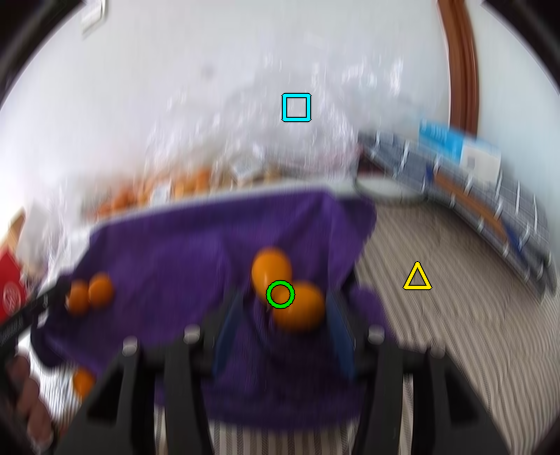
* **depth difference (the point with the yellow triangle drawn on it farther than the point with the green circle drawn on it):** 29 millimetres
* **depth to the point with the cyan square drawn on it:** 264 millimetres
